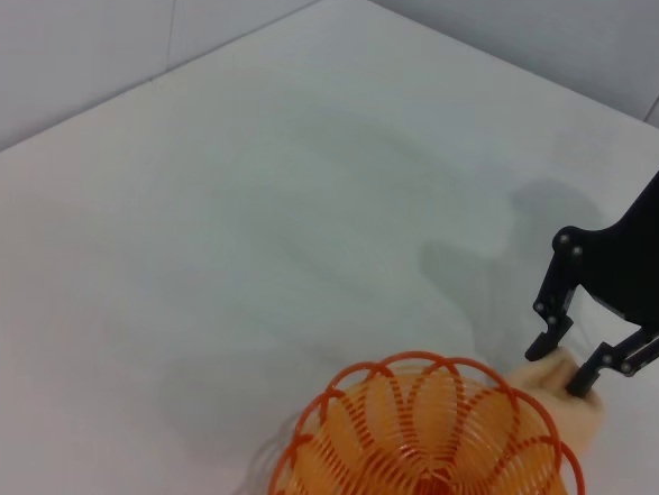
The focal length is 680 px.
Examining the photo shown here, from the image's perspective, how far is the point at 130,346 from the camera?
0.359m

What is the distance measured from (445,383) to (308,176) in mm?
232

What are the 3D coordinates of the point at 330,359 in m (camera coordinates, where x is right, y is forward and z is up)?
(0.001, 0.390, -0.064)

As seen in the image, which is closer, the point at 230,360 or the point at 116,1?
the point at 230,360

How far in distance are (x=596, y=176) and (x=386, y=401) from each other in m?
0.416

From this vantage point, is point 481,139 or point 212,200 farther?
point 481,139

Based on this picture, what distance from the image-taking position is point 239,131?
1.792 feet

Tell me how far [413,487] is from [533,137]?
1.494ft

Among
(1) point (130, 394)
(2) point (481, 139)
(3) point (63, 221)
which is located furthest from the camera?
(2) point (481, 139)

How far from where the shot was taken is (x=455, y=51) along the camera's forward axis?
0.802 meters

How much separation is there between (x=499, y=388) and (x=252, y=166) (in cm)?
26.0

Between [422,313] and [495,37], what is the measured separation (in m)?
0.509

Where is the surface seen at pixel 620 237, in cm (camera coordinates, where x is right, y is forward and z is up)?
(13.8, 33.0, 0.5)

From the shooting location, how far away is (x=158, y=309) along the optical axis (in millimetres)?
384

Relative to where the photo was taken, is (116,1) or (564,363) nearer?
(564,363)

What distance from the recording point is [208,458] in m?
0.323

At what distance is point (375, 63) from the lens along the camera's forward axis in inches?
28.24

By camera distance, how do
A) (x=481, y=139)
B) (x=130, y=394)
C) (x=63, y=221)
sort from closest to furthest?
(x=130, y=394) → (x=63, y=221) → (x=481, y=139)

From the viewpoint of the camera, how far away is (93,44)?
0.489 meters

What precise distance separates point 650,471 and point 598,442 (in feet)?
0.104

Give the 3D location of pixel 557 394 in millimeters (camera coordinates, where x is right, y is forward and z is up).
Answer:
(128, 387, -83)

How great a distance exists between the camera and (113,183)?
456 millimetres

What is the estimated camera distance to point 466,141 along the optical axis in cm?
63.7
